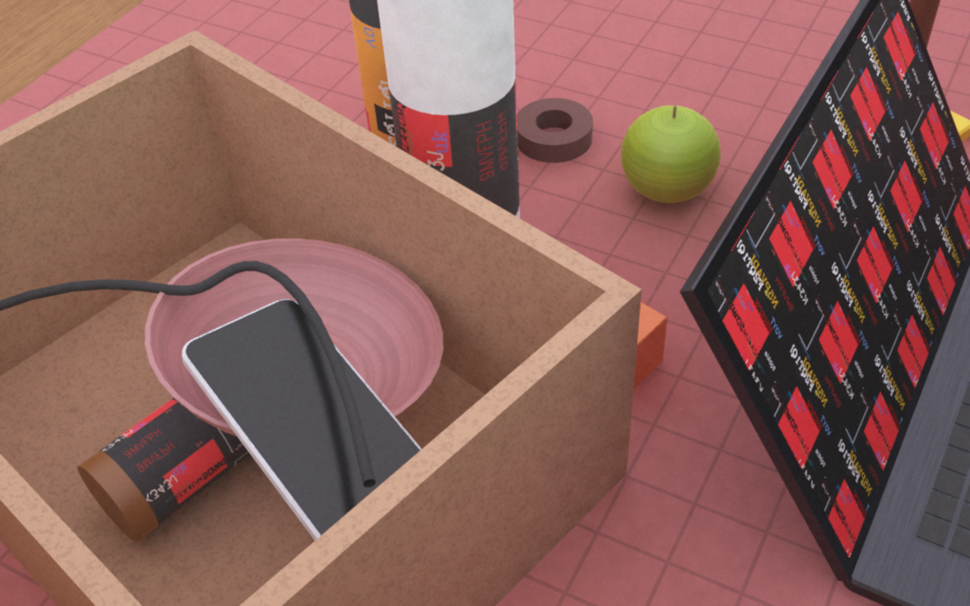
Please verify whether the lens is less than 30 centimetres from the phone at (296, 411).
No
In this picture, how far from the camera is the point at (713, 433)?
Approx. 71.7 centimetres
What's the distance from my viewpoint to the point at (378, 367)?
Approx. 69.7 centimetres
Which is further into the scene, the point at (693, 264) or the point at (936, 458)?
The point at (693, 264)
